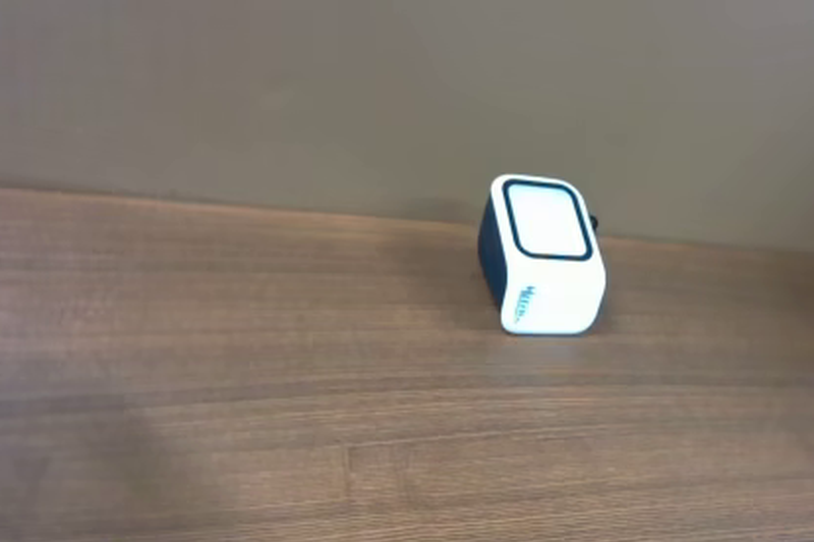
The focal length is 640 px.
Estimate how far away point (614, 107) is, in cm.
60.6
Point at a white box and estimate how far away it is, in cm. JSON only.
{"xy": [543, 266], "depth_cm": 51.2}
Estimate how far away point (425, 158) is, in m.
0.60
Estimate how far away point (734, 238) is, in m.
0.77
